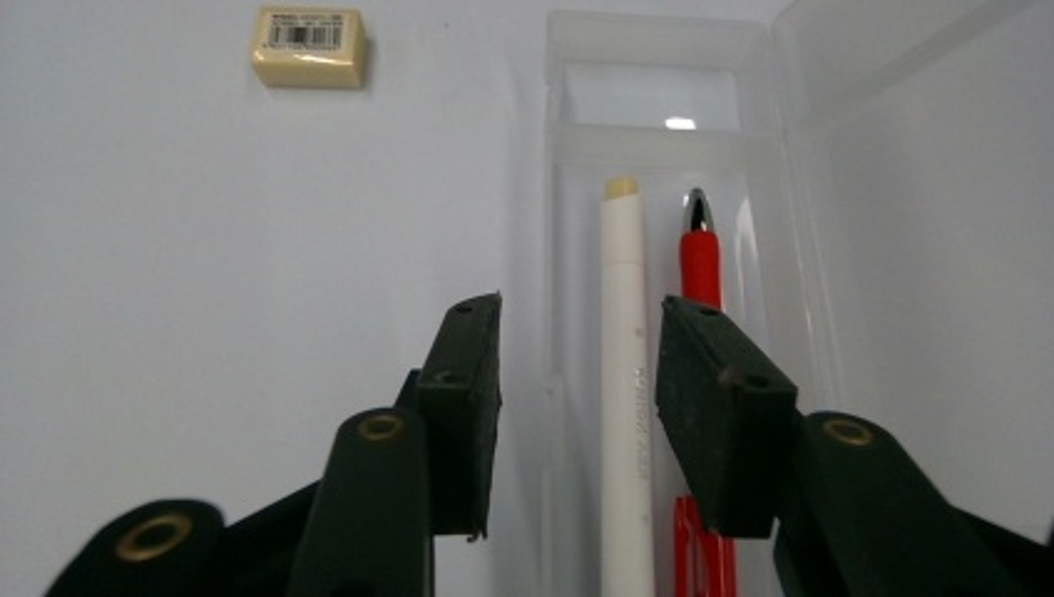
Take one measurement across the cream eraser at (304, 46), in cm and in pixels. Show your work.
Actual span ≈ 3.5 cm
Opposite edges: (252, 45), (366, 48)
Span in pixels = √((366 - 252)² + (48 - 45)²) = 114 px
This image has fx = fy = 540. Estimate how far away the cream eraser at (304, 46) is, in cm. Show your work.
Distance from the camera = focal length · actual span / span in pixels = 540 · 3.5 / 114 = 16.6 cm
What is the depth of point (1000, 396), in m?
0.160
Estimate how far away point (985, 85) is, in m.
0.195
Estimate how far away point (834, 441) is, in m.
0.065
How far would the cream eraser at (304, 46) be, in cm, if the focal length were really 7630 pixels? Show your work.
Distance from the camera = focal length · actual span / span in pixels = 7630 · 3.5 / 114 = 234.3 cm
